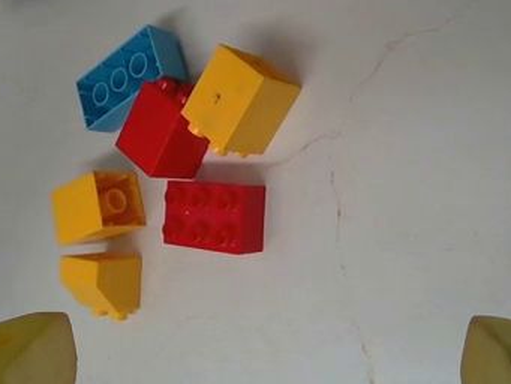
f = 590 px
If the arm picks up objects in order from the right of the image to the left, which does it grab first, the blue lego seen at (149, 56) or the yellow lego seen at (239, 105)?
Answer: The yellow lego
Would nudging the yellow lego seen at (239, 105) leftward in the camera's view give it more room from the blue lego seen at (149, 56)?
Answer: No
